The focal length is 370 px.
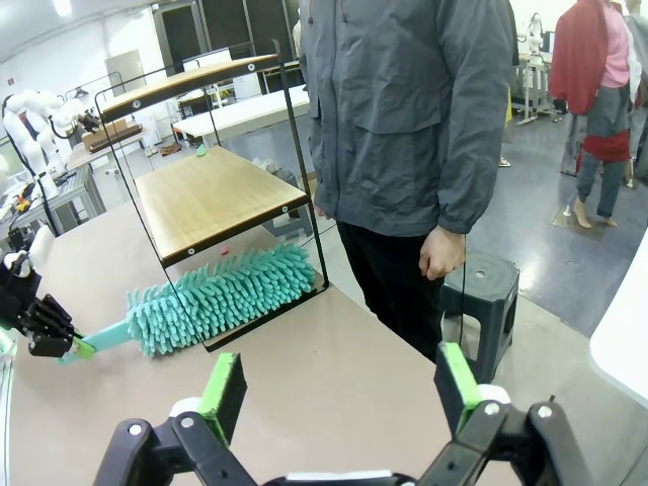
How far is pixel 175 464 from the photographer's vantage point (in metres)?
0.090

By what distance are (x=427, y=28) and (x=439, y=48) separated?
0.038m

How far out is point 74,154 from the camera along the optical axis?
6.987 ft

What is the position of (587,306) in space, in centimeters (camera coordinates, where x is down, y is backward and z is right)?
(25.0, -135.3, 120.7)

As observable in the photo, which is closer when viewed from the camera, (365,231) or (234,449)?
(234,449)

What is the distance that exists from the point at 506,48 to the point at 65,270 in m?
1.031

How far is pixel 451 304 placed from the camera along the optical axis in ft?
3.781

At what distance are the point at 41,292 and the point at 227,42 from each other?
7.027m

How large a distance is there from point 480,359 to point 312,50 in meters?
1.093

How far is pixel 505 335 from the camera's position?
121.2 cm

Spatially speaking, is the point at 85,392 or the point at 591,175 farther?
the point at 591,175

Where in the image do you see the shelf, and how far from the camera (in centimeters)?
(214, 193), 52.6 centimeters

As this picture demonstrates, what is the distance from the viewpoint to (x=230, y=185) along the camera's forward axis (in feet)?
1.773

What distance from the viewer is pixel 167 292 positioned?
48.5cm

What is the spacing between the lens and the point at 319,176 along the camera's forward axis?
812 millimetres

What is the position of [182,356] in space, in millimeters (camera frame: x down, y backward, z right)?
(152, -484, -204)

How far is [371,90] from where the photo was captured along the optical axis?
0.572 meters

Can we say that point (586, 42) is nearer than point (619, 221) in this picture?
Yes
